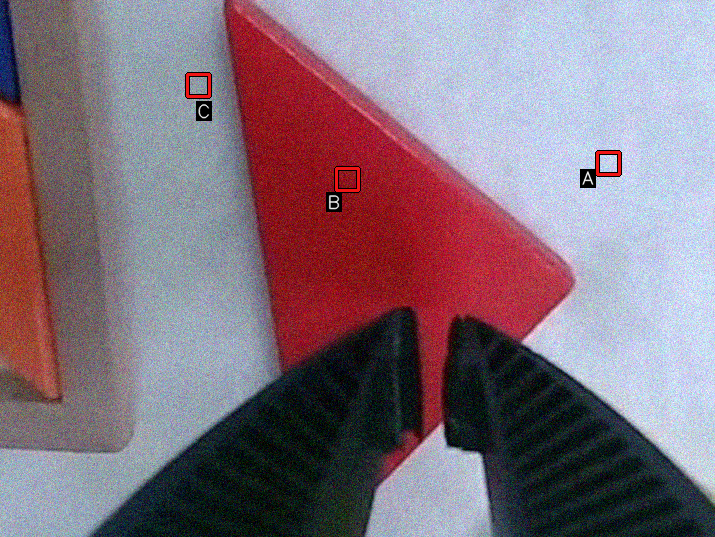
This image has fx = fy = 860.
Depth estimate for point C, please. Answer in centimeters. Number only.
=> 14
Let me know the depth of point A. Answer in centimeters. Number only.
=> 13
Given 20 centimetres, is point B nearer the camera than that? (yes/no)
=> yes
